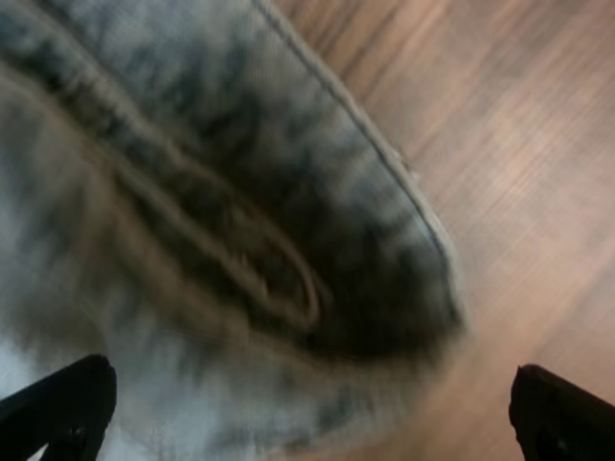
distance camera to pixel (x=501, y=319) (cm): 19.1
pixel (x=130, y=36) observed depth (cm): 12.5
dist pixel (x=601, y=154) to pixel (x=39, y=439) (cm): 19.2
